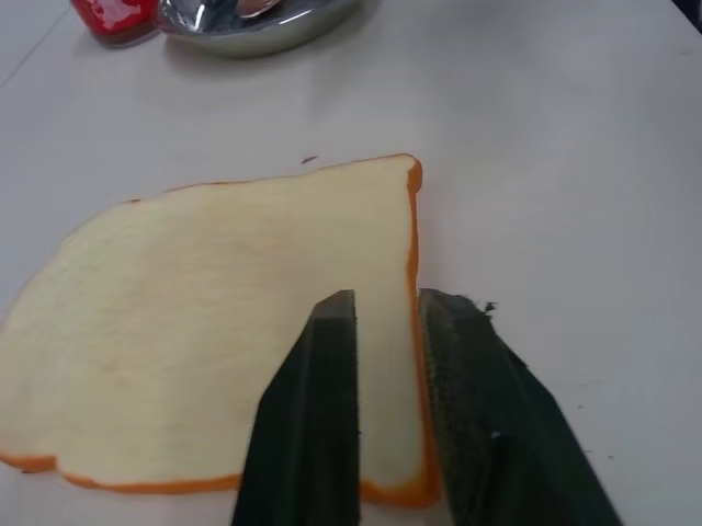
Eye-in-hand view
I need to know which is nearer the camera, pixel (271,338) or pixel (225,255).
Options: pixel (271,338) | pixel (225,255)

pixel (271,338)

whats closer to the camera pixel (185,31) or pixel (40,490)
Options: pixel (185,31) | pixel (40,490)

pixel (40,490)

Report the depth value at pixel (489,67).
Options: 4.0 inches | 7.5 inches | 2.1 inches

7.5 inches

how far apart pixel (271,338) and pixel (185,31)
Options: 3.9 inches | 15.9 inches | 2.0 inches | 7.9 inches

7.9 inches

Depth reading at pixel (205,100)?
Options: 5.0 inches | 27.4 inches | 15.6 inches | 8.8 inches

8.8 inches

